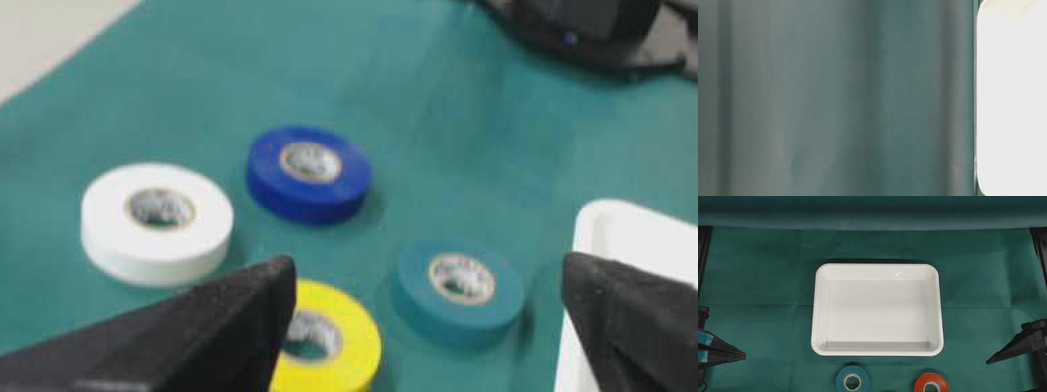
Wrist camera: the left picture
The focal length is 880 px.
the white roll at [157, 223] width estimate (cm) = 7.4
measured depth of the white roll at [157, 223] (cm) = 47.8
